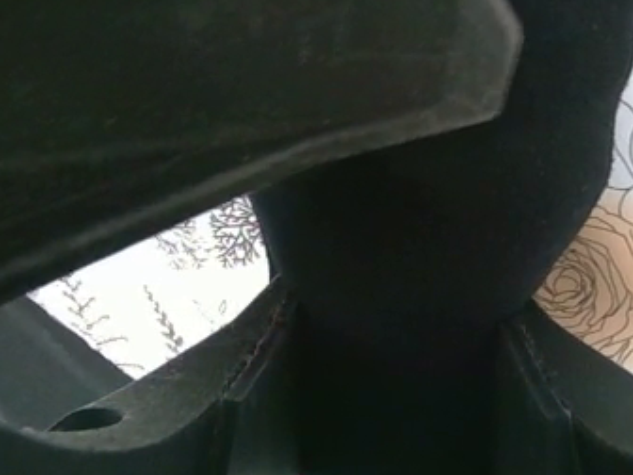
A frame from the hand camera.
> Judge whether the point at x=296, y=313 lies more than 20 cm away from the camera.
no
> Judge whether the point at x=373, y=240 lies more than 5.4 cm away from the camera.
yes
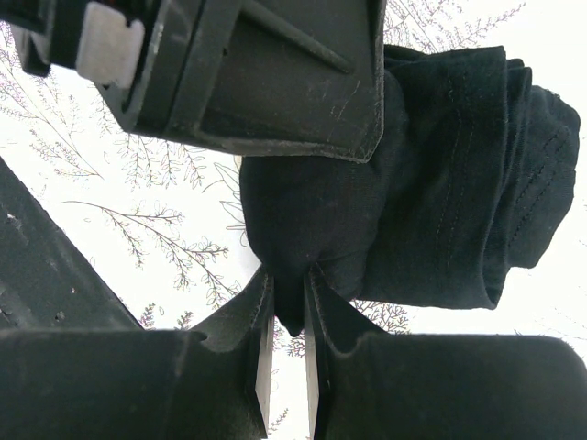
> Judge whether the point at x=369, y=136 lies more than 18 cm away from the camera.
no
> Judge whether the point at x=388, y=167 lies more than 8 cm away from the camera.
yes
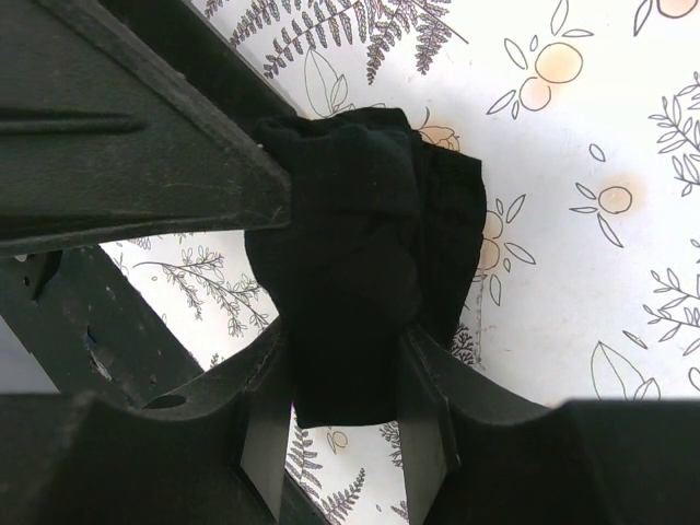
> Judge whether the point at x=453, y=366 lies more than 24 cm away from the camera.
no
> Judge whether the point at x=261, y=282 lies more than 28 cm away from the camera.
no
